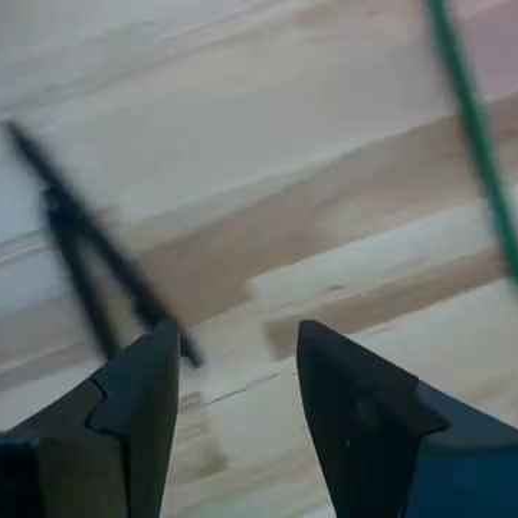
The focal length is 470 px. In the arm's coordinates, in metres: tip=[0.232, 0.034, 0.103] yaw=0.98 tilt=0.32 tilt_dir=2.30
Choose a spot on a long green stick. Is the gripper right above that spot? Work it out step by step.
Long green stick: at (445, 26)
Going straight down, the gripper lands at: (205, 291)
Offset right in the picture ≈ 0.121 m
Offset up in the picture ≈ 0.132 m
Picture right, in the arm's axes = (cos(yaw), sin(yaw)) = (cos(0.98), sin(0.98)) = (0.557, 0.830)
Picture up, in the arm's axes = (-sin(yaw), cos(yaw)) = (-0.830, 0.557)
Move = offset right * picture right + offset up * picture up = 0.121 * (0.557, 0.830) + 0.132 * (-0.830, 0.557) = (-0.042, 0.174) m
Goal = tip + move = (0.232, 0.034) + (-0.042, 0.174) = (0.190, 0.208) m
Length of the move = sqrt((-0.042)^2 + 0.174^2) = 0.179 m
Lined up (within 0.02 m)? 0.179 >= 0.02, so no
